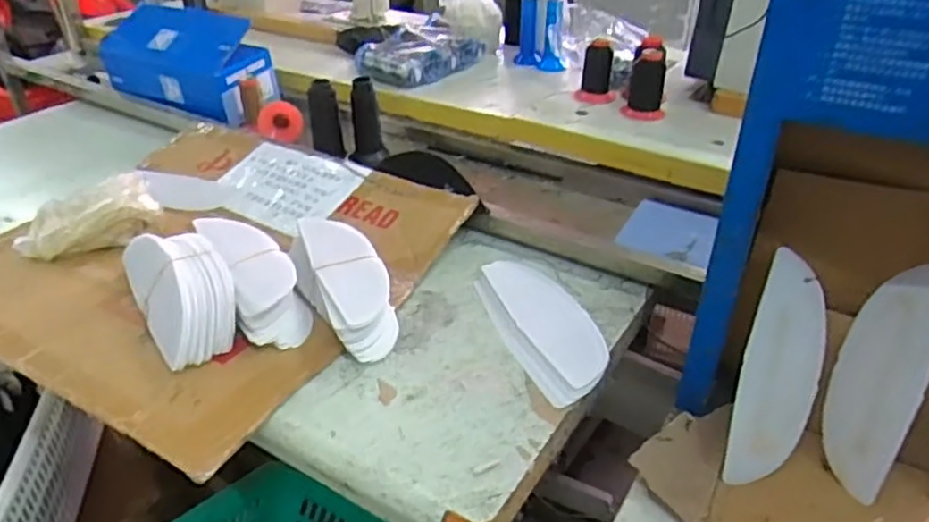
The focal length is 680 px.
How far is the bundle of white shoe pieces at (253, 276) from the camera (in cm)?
77.6
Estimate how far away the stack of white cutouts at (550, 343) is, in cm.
74.5
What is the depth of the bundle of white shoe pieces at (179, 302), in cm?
74.4
